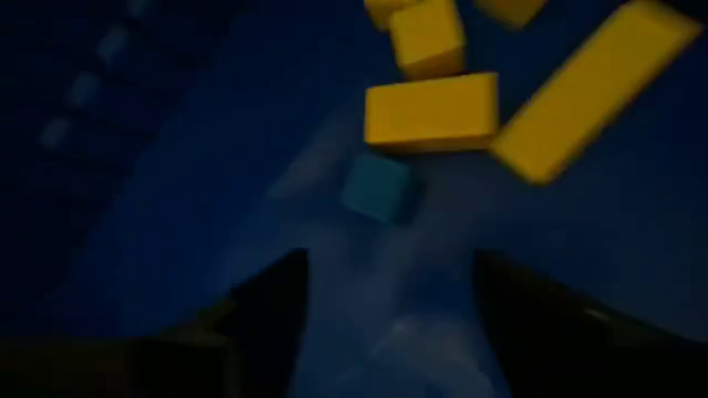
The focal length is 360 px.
Prompt: Scanning the photo bottom row first and moving up, which gets encountered later, the small blue block near (382, 182) or the small yellow block near (426, 25)? Return JSON.
Response: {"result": "the small yellow block"}

Prompt: Measuring in pixels up from the bottom edge of the photo, is the small yellow block near (426, 25) at a lesser height than the small blue block near (382, 182)? Return JSON.
Response: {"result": "no"}

